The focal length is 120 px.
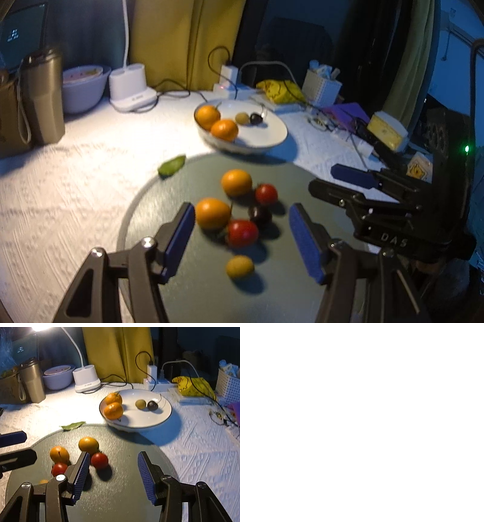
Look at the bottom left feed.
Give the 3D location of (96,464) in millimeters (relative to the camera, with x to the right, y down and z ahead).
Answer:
(-36, 61, 181)

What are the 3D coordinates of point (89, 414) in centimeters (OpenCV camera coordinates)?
(-8.2, -2.5, 32.0)

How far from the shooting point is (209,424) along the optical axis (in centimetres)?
26.2

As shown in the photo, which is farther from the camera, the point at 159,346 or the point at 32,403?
the point at 159,346

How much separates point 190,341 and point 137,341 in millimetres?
242

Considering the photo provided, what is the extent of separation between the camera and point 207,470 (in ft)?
0.56

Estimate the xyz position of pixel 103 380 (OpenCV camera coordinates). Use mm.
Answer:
(-67, -187, 496)

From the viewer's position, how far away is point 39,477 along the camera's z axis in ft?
0.57

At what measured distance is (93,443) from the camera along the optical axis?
0.20m

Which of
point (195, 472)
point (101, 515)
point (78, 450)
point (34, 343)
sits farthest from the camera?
point (34, 343)

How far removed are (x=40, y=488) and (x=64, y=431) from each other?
0.718 feet

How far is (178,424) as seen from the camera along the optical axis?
0.27 m

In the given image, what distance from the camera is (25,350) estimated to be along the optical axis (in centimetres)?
37.0

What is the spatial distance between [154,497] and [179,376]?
0.43 metres

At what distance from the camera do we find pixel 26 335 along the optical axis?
34.1 centimetres

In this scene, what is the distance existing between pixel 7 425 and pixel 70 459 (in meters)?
0.29

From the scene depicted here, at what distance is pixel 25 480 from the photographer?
162 mm

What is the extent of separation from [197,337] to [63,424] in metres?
0.60

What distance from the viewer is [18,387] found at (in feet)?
1.06

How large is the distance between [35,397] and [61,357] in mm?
252

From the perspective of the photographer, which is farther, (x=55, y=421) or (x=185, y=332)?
(x=185, y=332)

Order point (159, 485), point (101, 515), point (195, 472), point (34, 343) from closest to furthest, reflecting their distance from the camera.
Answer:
point (159, 485) → point (101, 515) → point (195, 472) → point (34, 343)

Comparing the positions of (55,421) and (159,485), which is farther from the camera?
(55,421)
